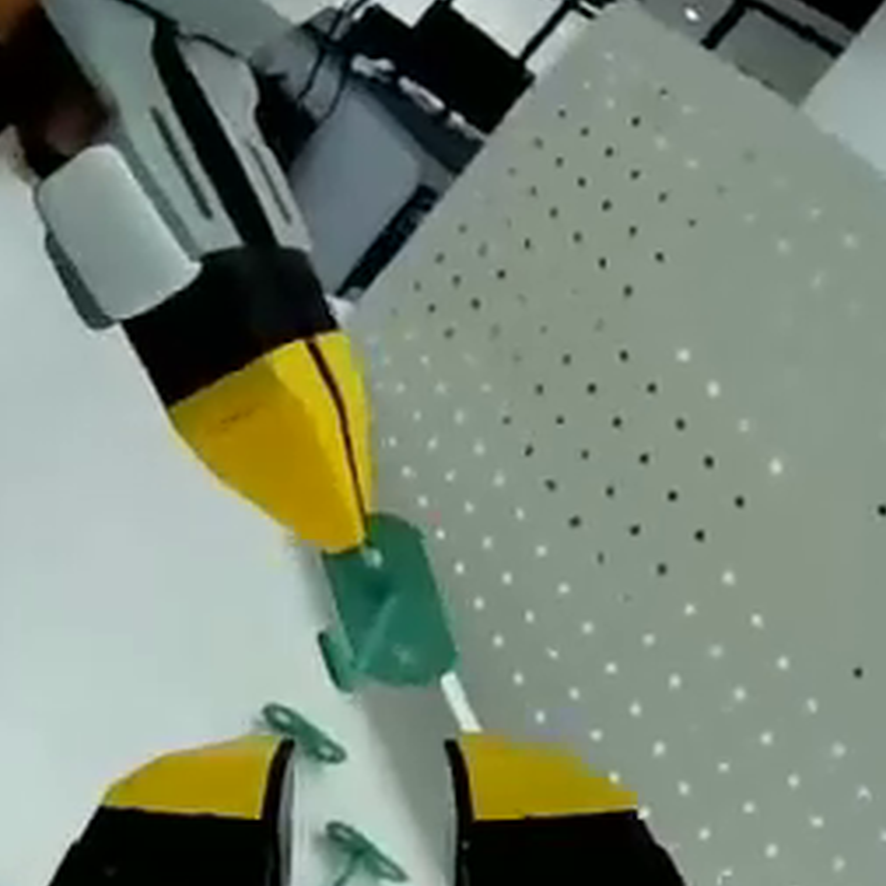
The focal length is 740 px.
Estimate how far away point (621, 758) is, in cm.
32.9
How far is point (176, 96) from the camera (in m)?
0.152
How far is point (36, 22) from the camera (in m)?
0.126
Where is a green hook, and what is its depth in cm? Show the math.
Position in the image: (386, 604)
Opposite edges: (339, 616), (440, 590)
Size in pixels = √((440 − 339)² + (616 − 590)²) = 104 px
Actual size ≈ 2.4 cm
Distance = focal length × actual size / size in pixels = 740 × 2.4 / 104 = 17.1 cm
